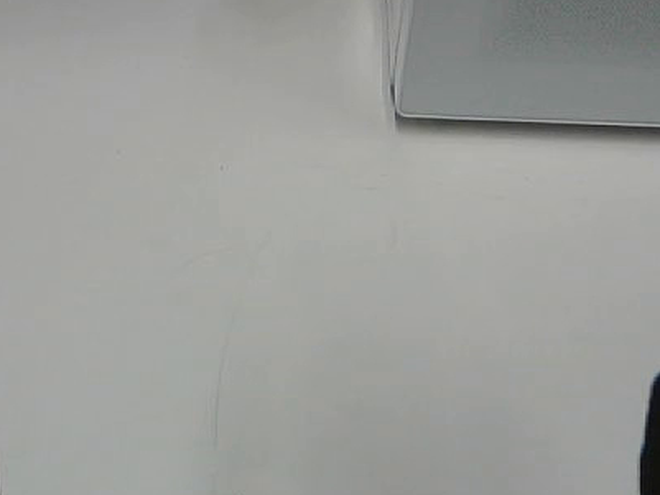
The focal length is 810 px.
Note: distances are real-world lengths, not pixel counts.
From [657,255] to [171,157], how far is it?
305 millimetres

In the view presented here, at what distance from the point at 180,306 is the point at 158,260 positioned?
3.7cm

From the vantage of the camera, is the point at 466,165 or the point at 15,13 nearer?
the point at 466,165

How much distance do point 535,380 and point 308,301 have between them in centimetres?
12.8

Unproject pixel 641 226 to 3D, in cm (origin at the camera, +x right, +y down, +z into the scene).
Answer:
(18.8, -1.3, 49.5)

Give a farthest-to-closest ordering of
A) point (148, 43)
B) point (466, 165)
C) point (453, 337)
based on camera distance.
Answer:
point (148, 43) → point (466, 165) → point (453, 337)

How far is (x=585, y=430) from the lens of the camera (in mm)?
402

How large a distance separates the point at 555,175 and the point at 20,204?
33.5 centimetres

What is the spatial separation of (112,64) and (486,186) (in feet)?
0.93

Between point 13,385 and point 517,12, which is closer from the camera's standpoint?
point 13,385

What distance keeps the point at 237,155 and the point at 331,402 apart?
0.637ft

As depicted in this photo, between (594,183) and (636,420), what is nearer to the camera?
(636,420)

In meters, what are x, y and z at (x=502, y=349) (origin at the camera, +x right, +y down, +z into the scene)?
(0.092, 0.054, 0.433)

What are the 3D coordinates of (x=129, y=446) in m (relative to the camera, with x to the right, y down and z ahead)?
(-0.097, 0.096, 0.390)

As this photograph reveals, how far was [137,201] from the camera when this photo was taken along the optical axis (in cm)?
50.0

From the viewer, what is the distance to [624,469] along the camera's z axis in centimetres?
38.9

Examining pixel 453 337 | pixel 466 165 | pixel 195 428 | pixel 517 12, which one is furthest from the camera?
pixel 466 165

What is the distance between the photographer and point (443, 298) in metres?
0.46

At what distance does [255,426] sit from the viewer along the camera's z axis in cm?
39.9

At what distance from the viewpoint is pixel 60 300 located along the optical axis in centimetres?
44.7

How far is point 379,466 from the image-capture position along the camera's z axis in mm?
387

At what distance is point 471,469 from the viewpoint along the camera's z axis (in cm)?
38.7

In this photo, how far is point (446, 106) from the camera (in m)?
0.53
